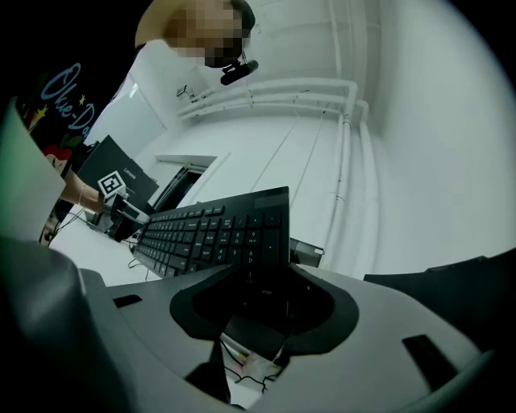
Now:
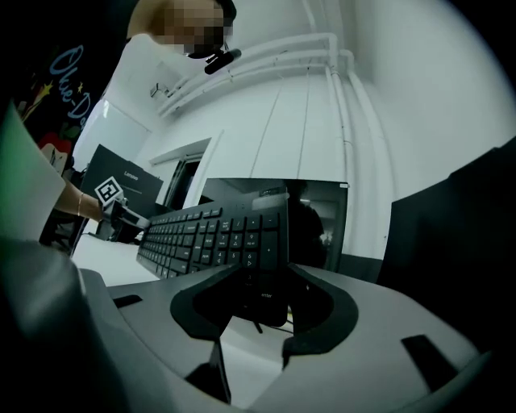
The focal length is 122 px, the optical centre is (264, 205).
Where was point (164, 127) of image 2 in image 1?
[179, 130]
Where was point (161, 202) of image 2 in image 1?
[152, 204]
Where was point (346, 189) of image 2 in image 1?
[320, 253]
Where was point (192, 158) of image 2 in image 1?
[195, 169]
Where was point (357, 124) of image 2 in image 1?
[355, 179]
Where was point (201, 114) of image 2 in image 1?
[215, 130]
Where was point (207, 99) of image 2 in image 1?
[226, 116]
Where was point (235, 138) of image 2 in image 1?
[238, 164]
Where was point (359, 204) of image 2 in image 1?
[336, 262]
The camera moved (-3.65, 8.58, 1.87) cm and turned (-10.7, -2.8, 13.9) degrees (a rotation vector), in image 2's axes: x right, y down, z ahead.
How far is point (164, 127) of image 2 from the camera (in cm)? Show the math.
Match in image 1: (179, 130)
Lens distortion: too large to triangulate
Depth by eye: about 200.3 cm
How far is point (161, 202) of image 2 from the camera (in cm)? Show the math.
Match in image 1: (152, 204)
Lens distortion: too large to triangulate
Depth by eye: about 139.4 cm
